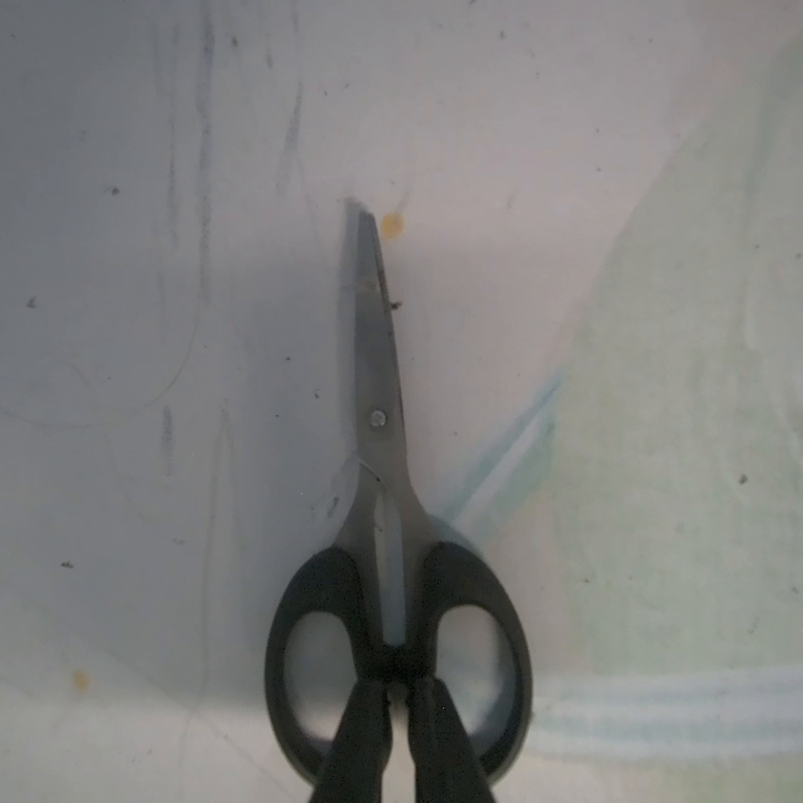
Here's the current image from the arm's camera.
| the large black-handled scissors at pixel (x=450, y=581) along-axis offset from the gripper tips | 1 centimetre |
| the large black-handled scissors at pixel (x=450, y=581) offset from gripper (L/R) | Right by 1 centimetre |
